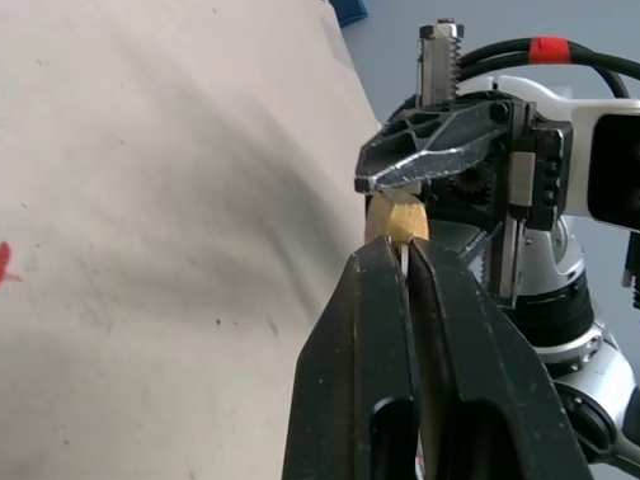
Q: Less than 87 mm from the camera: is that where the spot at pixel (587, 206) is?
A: no
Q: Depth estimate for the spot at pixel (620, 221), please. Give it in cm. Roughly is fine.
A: roughly 17 cm
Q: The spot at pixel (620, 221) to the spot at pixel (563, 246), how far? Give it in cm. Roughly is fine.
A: roughly 11 cm
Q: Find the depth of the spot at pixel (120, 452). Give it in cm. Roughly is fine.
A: roughly 13 cm
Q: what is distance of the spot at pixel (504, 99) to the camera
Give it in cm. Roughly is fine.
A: roughly 17 cm
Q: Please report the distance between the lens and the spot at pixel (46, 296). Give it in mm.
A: roughly 131 mm
